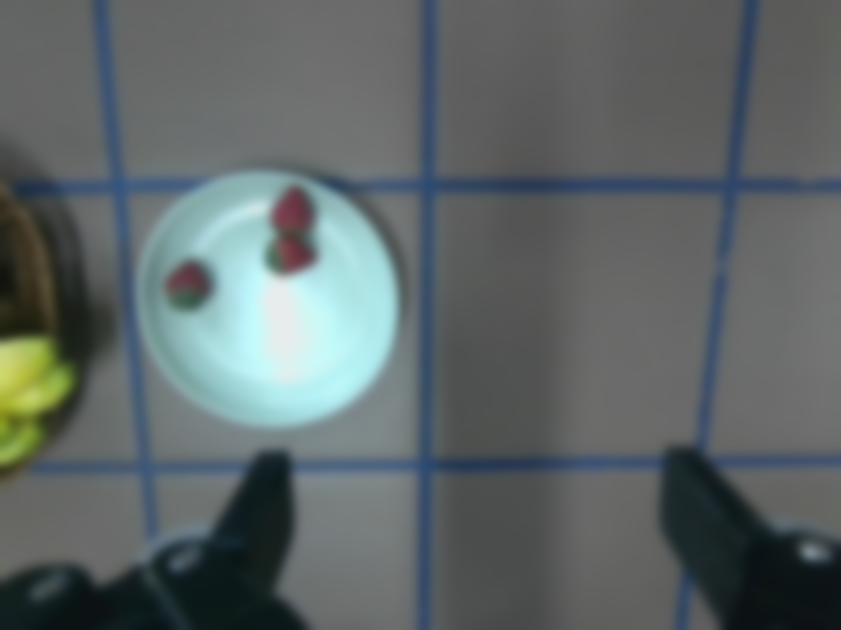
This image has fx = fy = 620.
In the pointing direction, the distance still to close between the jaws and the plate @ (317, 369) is 0.328 m.
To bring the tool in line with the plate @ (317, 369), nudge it left.
